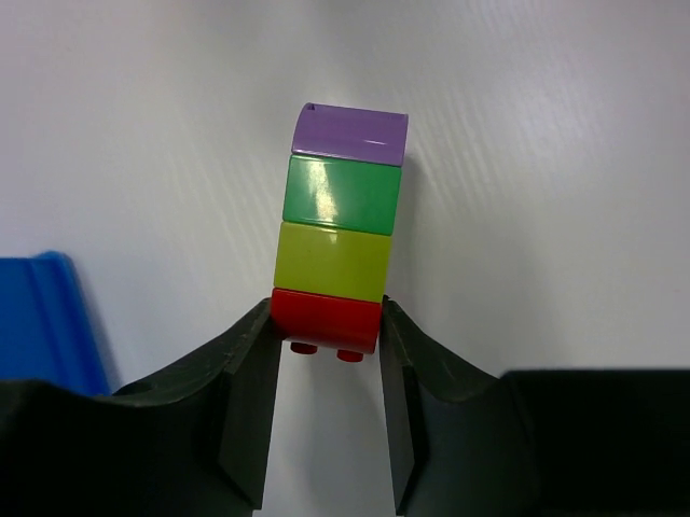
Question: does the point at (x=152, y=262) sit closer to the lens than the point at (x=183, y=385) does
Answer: no

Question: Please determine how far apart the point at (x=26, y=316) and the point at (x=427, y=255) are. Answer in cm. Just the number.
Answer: 16.6

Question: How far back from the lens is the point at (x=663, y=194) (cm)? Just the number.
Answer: 16.3

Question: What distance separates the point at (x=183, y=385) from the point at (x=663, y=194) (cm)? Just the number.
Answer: 18.2

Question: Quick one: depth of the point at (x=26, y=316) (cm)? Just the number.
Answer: 17.0

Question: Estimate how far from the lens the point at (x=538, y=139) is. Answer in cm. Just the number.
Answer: 16.9

